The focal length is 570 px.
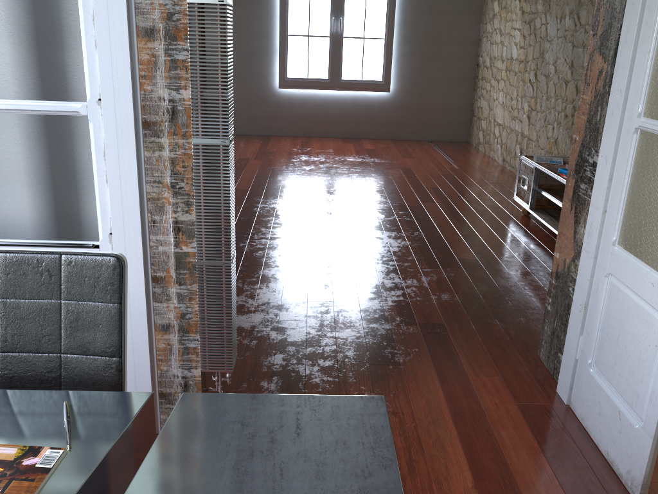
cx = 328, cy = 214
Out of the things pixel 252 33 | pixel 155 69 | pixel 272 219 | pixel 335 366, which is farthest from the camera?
pixel 252 33

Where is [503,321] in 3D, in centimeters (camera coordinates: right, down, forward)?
(92, 56, 301)

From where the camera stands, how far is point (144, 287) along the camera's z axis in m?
1.89

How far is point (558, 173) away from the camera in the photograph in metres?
4.19

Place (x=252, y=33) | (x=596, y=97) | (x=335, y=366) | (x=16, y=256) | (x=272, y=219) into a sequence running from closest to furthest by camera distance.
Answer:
(x=16, y=256) < (x=596, y=97) < (x=335, y=366) < (x=272, y=219) < (x=252, y=33)

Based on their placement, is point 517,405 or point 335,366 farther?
point 335,366

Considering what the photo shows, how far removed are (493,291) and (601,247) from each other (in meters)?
1.32

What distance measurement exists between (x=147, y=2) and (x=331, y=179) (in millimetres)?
4304

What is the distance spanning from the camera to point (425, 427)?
2.16 metres

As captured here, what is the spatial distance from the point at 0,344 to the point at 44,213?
101 cm

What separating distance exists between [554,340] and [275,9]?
21.4 feet

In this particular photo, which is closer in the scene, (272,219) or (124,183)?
(124,183)

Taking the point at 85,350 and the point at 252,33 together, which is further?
the point at 252,33

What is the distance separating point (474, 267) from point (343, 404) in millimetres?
2682

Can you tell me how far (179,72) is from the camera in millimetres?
1685

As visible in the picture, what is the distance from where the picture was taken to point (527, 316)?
10.1 ft

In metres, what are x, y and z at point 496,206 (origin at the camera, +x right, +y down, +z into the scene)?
(1.51, -0.08, 5.12)

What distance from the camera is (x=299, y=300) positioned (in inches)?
125

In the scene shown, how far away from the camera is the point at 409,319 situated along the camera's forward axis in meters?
2.99

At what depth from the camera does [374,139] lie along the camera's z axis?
8.33 meters

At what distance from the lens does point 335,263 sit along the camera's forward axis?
370cm

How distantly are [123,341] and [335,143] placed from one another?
6.76 m

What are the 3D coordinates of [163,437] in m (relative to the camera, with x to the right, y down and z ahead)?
(-0.32, 0.42, 1.09)
